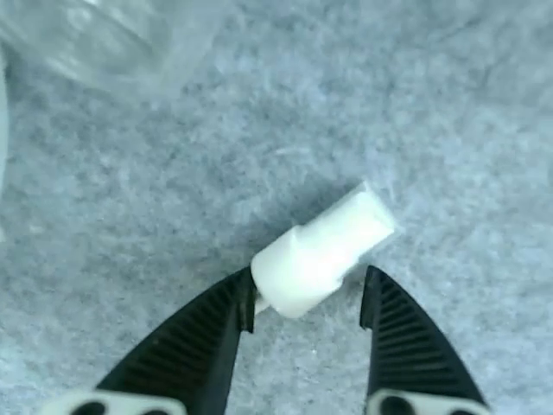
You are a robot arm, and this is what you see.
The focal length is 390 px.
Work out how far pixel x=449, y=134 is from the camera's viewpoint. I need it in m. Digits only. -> 0.102
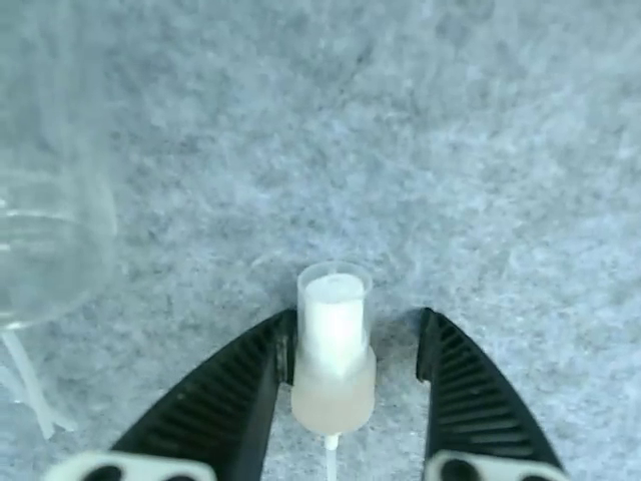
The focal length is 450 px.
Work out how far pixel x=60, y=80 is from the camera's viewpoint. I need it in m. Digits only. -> 0.095
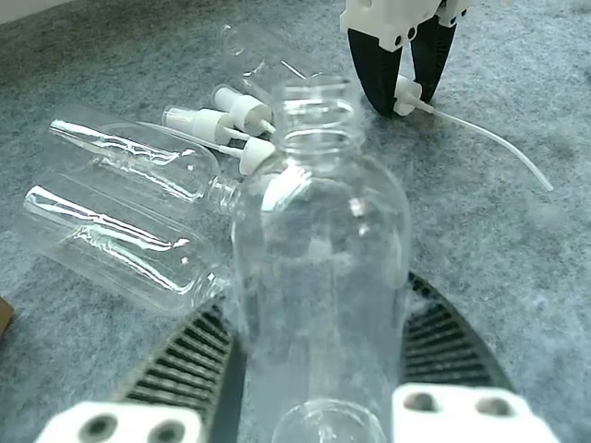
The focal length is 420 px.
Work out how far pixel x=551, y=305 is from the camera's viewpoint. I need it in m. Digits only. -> 0.201
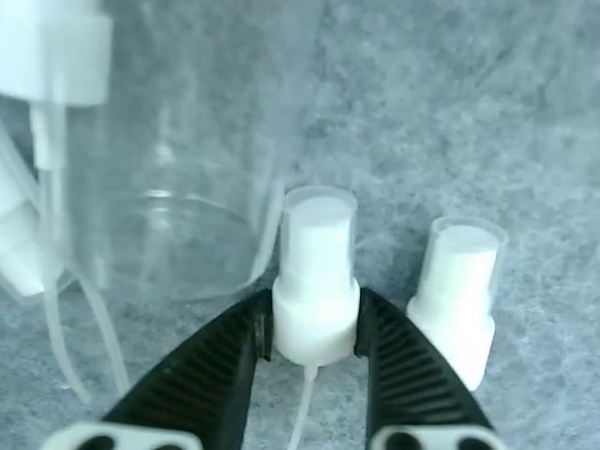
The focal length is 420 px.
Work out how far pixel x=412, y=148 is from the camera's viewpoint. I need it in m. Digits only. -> 0.100
